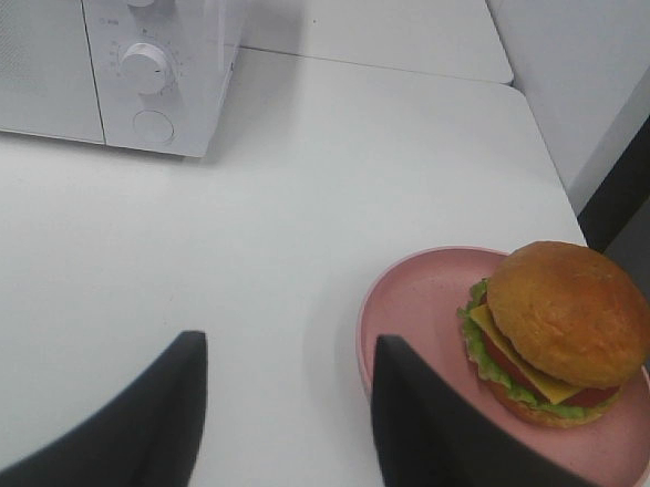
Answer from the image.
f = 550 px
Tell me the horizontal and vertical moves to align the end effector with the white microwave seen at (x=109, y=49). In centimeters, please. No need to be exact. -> Left 14 cm, then up 5 cm
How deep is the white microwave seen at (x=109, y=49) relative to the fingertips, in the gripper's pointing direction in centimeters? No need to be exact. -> Approx. 36 cm
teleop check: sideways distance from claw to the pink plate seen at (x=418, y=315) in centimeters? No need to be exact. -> Right 10 cm
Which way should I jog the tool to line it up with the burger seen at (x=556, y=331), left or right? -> Right
